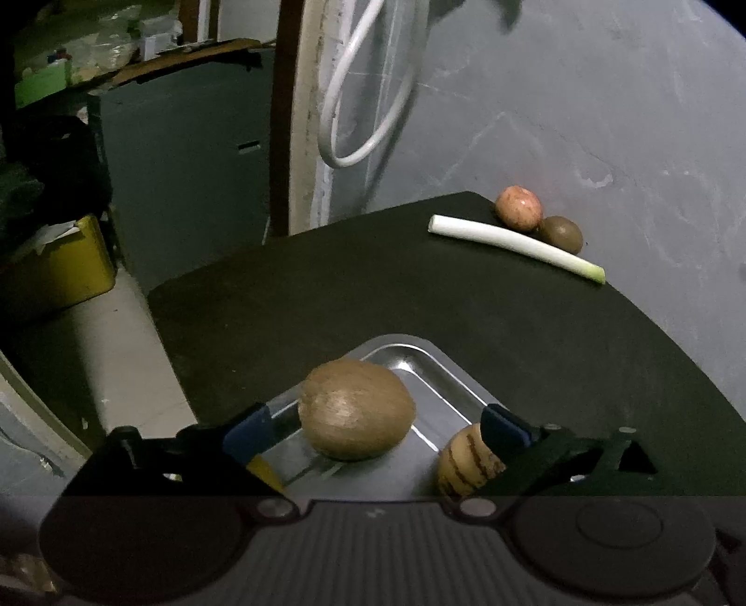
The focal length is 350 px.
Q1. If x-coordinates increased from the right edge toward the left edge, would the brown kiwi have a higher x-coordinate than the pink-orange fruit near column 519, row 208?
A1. yes

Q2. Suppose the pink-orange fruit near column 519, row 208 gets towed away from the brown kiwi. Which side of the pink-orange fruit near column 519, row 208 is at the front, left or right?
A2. right

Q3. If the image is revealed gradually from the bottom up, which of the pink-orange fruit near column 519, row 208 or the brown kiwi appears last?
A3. the pink-orange fruit

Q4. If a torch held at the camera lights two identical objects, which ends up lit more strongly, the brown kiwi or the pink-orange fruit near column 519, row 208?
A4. the brown kiwi

